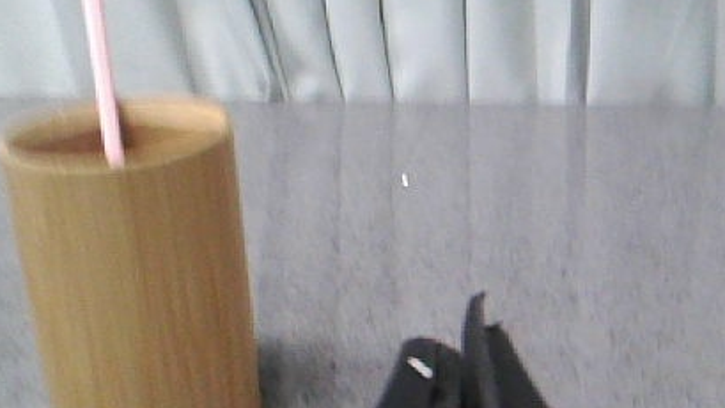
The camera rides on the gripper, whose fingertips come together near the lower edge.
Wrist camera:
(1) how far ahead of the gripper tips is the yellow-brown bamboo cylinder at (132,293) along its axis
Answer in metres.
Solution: 0.168 metres
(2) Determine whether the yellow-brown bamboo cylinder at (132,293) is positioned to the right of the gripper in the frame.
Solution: no
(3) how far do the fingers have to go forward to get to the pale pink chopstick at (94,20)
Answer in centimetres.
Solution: 25.1 centimetres
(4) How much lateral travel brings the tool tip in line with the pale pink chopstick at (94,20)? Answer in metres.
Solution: 0.144 metres left
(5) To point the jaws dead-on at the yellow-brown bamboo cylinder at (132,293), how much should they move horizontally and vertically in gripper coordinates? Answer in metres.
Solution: 0.110 metres left / 0.077 metres down
